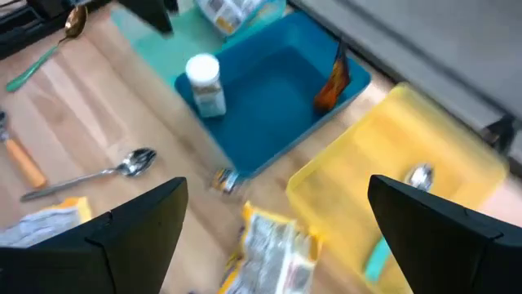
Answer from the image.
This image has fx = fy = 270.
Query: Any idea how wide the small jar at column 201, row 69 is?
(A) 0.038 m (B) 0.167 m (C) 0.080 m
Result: A
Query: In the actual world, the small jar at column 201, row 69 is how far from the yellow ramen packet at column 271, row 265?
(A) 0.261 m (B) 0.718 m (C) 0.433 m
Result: A
